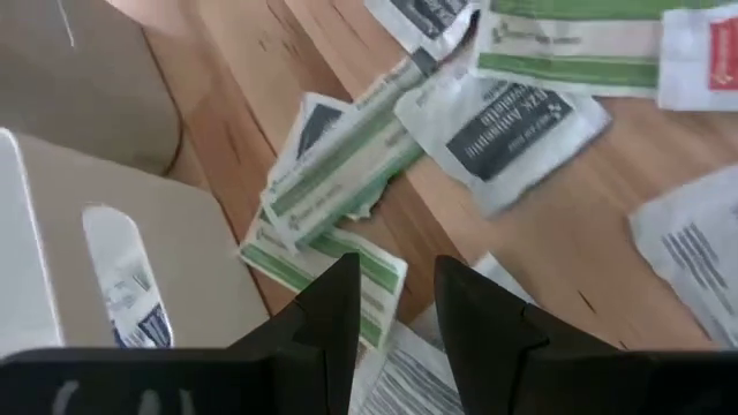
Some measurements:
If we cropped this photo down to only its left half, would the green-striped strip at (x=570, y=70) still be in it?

no

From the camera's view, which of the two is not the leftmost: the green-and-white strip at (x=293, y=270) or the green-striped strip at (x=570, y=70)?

the green-striped strip

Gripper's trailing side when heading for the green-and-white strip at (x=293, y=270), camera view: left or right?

right

